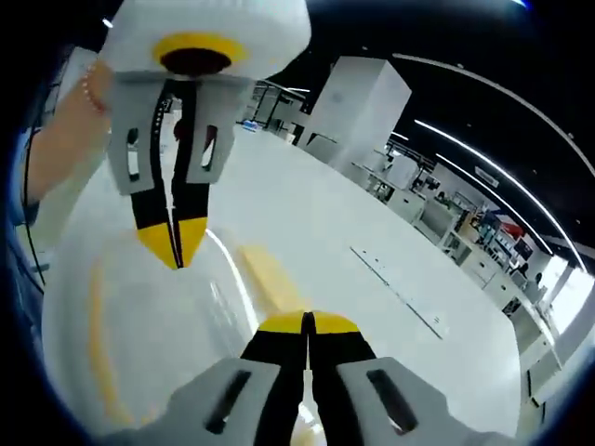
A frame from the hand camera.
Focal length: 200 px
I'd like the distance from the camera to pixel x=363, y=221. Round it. 63cm.
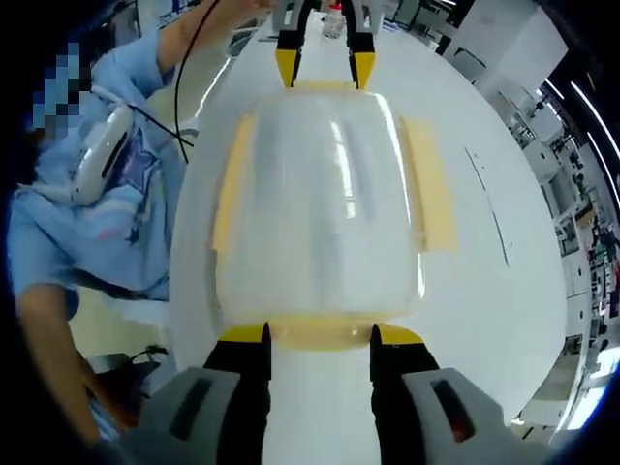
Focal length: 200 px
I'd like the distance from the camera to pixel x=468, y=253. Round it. 27cm.
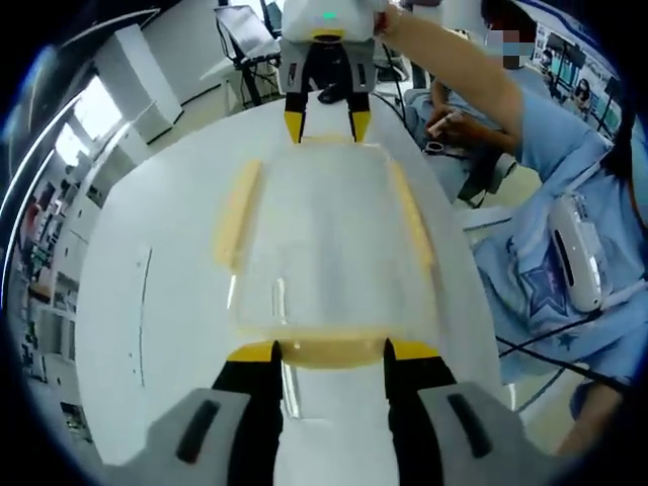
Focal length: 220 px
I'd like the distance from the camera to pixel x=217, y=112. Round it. 238cm.
